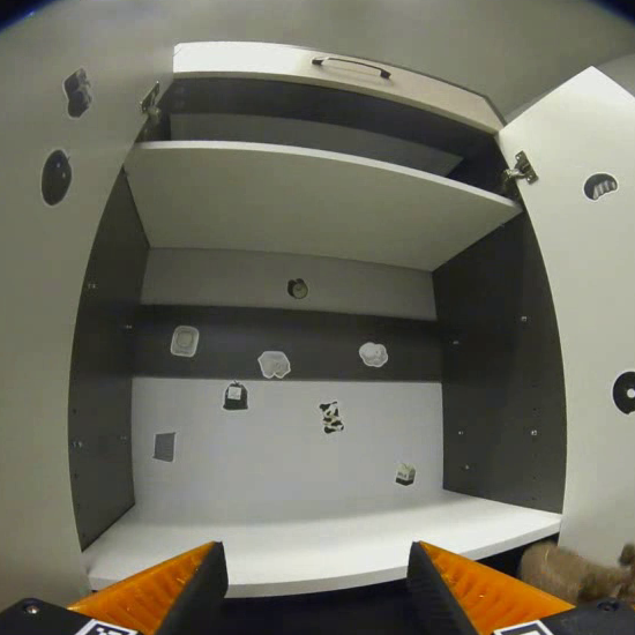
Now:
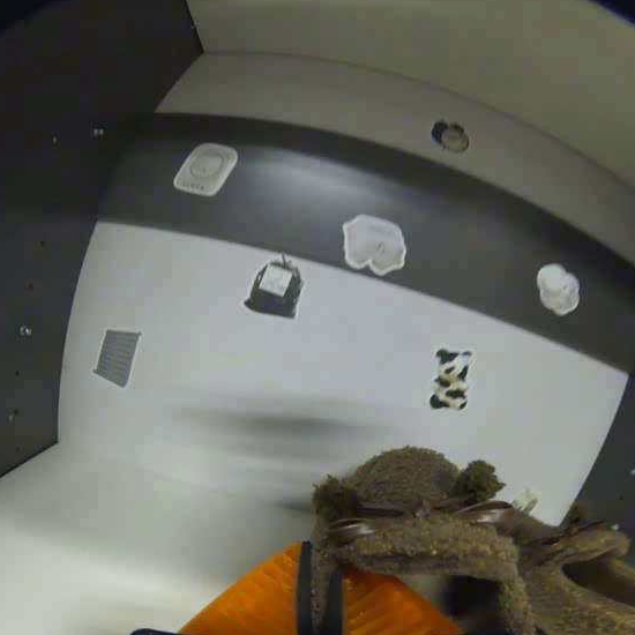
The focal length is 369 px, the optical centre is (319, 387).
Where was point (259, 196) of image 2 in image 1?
[212, 351]
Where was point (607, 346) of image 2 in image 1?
[420, 371]
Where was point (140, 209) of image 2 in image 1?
[154, 367]
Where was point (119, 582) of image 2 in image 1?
[212, 536]
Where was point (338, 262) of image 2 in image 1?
[260, 377]
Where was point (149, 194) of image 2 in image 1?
[157, 358]
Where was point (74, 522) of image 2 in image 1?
[173, 526]
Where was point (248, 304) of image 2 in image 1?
[224, 407]
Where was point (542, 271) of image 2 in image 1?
[361, 349]
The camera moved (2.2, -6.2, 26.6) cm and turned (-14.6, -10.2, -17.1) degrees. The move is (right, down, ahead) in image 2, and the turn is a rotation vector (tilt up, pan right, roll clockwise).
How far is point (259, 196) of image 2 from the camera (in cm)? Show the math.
Same point in image 1: (212, 351)
Lens distortion: too large to triangulate
Depth by eye ~ 22.0 cm
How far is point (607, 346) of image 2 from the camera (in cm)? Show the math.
Same point in image 1: (420, 371)
Lens distortion: too large to triangulate
Depth by eye ~ 26.6 cm
